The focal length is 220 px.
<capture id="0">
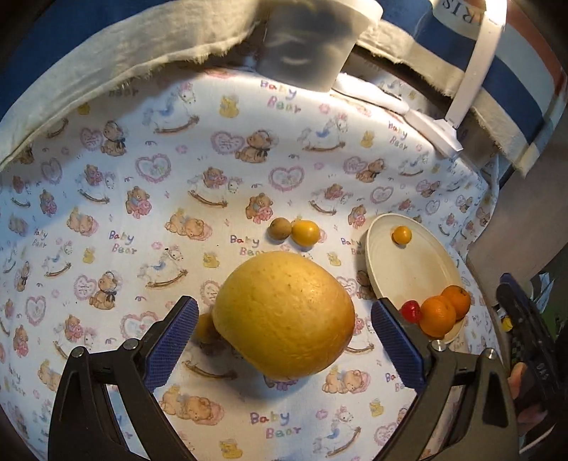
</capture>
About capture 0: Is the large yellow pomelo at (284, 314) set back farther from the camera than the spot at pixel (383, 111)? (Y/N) N
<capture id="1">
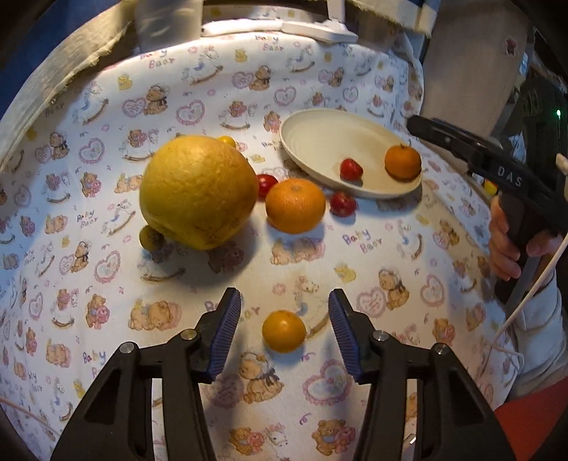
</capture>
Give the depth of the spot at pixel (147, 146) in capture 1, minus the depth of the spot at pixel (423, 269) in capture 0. -0.055 m
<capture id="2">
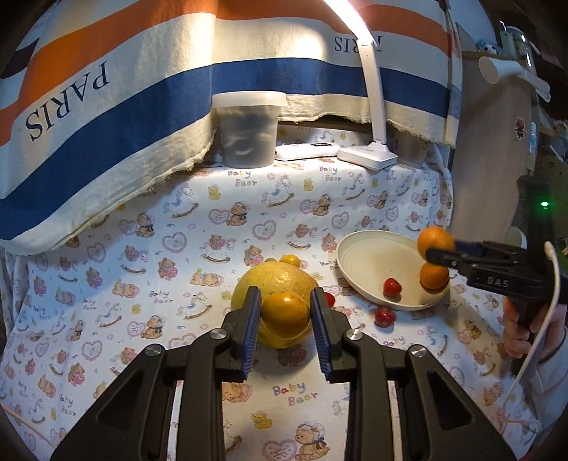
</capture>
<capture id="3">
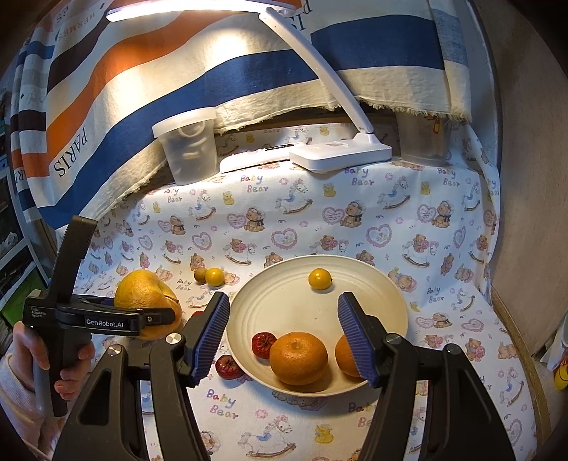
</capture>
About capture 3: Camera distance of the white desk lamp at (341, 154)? 0.233 m
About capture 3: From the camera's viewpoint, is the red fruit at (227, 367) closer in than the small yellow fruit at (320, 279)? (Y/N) Y
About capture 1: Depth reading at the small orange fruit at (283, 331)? 0.122 m
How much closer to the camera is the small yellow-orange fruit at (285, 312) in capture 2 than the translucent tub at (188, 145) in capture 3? 0.160 m
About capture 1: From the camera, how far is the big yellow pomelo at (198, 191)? 0.117 m
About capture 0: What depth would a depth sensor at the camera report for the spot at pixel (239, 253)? 0.210 m
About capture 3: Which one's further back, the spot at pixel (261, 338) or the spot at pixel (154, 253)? the spot at pixel (154, 253)
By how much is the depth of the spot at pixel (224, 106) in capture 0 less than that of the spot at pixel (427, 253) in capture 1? 0.056 m
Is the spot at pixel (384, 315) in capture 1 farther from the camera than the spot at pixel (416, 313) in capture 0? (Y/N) N
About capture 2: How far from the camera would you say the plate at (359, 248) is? 0.364 m
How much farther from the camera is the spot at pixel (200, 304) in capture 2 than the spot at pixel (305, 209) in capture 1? 0.090 m
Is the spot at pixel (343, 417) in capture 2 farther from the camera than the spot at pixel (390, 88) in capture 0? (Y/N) N
